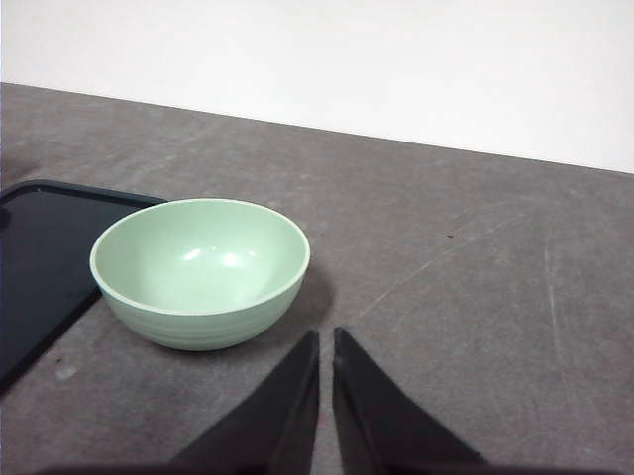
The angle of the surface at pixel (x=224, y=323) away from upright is 12 degrees.
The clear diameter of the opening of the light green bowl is 13.2 centimetres.
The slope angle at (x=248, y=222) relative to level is 67 degrees.
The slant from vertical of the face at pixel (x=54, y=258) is 90 degrees.
